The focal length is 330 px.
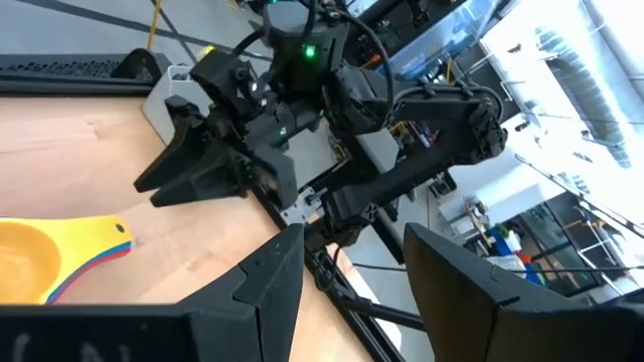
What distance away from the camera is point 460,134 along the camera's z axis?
49.7 centimetres

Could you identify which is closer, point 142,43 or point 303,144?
point 142,43

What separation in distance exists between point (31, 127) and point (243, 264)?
0.405m

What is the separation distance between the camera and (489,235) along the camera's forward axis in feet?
16.605

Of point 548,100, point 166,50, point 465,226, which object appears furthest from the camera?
point 465,226

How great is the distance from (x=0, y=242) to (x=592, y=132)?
191.75 inches

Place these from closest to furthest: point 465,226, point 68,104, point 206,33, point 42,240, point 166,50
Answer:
point 42,240 → point 68,104 → point 166,50 → point 206,33 → point 465,226

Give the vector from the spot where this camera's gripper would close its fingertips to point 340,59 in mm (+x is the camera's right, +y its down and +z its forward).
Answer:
(6, -142, 212)

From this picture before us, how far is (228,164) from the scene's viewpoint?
0.925 feet

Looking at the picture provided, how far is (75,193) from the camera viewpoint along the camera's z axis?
34.3cm

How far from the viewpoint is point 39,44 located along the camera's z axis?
144.9cm

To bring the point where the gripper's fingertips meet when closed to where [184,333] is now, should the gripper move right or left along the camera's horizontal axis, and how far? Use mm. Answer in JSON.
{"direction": "left", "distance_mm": 25}

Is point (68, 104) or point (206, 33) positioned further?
point (206, 33)

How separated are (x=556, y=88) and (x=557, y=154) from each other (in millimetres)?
957

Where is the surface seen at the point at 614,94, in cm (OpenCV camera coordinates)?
(299.8, -93.4, 333.5)

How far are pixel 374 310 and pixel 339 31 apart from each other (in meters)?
0.505

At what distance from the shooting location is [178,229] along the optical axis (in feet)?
1.405

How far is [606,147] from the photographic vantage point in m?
3.697

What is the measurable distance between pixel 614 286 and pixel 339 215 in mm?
5255

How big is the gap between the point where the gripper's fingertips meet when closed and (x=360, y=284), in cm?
69.2

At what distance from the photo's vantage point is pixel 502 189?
4.892 m

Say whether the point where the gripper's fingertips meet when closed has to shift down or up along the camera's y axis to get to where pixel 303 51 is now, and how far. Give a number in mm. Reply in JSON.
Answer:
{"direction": "up", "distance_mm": 138}

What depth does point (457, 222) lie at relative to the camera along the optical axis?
533.3 cm

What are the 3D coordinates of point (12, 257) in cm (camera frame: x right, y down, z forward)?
(-23.3, 5.5, 24.1)

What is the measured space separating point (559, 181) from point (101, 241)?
536.8cm

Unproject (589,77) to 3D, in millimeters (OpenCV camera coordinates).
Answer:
(2817, -1132, 3429)

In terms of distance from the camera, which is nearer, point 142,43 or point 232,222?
point 232,222
